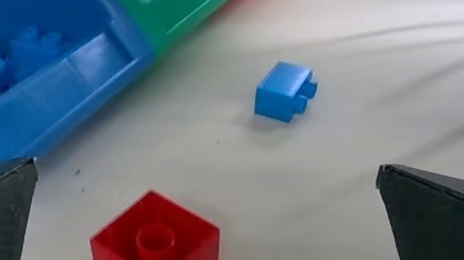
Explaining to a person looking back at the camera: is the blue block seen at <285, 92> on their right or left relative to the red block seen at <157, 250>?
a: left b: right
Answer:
a: left
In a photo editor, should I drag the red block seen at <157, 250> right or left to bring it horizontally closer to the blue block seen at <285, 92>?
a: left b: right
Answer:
b: right
